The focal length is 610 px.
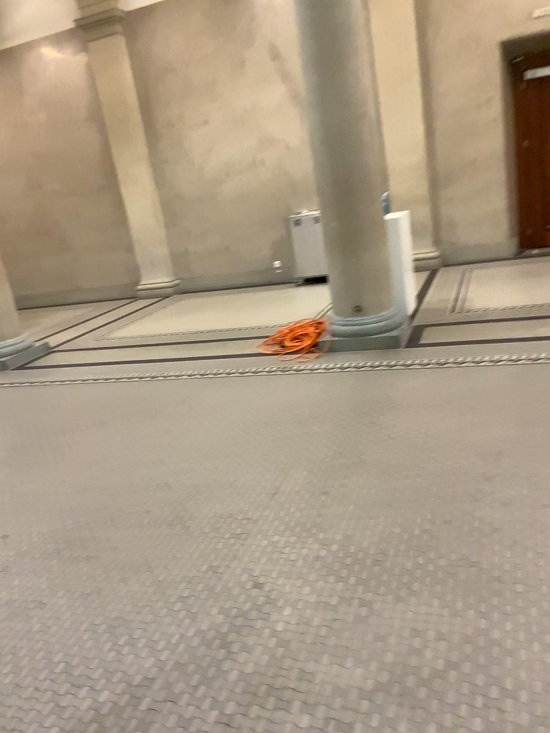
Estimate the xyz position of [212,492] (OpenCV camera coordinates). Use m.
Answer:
(-0.32, 0.70, 3.18)

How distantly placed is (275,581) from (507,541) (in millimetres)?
919

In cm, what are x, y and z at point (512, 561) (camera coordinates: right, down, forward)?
(89, 75, 226)

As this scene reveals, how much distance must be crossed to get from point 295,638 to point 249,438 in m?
1.82

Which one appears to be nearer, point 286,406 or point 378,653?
point 378,653

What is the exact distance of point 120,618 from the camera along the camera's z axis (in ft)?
7.50

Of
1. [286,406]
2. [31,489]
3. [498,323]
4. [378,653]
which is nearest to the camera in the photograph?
[378,653]

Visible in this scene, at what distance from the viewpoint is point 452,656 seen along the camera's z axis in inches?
74.0

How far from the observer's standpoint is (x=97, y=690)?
196 centimetres

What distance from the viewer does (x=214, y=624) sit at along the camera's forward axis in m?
2.18

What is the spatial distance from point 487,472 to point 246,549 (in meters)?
1.21

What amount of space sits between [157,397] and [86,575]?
232 cm

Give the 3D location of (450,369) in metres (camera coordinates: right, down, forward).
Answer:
(1.27, 0.08, 4.38)

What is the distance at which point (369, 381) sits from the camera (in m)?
4.42

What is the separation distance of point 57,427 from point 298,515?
7.90 feet

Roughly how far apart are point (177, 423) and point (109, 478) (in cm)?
79

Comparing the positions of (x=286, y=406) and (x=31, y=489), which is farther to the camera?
(x=286, y=406)

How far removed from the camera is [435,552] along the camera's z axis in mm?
2371

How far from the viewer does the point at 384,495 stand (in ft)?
9.41

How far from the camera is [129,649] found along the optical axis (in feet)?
6.95

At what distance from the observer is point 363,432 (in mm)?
3594

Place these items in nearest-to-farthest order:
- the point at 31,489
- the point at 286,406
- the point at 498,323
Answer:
the point at 31,489
the point at 286,406
the point at 498,323
